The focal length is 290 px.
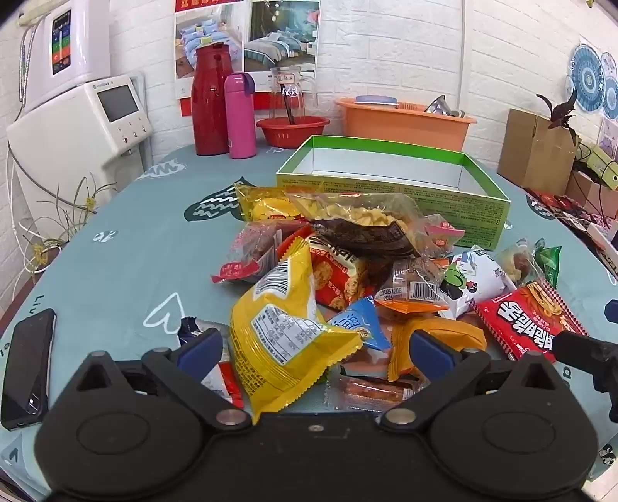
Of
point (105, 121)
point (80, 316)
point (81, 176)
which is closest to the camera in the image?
point (80, 316)

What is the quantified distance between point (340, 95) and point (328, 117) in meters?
0.07

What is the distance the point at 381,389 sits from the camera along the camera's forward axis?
0.527ft

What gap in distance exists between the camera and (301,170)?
1.385 feet

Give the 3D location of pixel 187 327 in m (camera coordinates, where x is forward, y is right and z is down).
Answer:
(0.164, -0.080, 0.039)

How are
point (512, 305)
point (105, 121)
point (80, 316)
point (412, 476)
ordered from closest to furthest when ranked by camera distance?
point (412, 476), point (512, 305), point (80, 316), point (105, 121)

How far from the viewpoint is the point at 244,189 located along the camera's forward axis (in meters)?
0.30

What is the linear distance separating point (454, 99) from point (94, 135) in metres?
1.00

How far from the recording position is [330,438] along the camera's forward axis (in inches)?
2.12

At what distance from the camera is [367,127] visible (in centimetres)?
54.9

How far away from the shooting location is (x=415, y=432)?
54 millimetres

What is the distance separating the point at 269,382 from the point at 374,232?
12.7cm

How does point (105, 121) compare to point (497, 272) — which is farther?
point (105, 121)

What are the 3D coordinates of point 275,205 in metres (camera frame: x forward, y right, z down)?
(0.298, -0.044, -0.062)

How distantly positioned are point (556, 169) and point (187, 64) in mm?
1179

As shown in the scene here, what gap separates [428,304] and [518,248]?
15.2 centimetres

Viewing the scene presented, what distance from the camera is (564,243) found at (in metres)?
0.33

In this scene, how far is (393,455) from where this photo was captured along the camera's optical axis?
1.87 inches

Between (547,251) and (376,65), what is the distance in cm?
67.8

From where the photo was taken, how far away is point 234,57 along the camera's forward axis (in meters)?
0.60

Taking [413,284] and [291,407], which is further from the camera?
[413,284]

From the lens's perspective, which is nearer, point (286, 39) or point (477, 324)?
point (477, 324)

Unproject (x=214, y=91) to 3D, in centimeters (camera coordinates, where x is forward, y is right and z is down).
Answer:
(56.2, -24.4, -41.0)
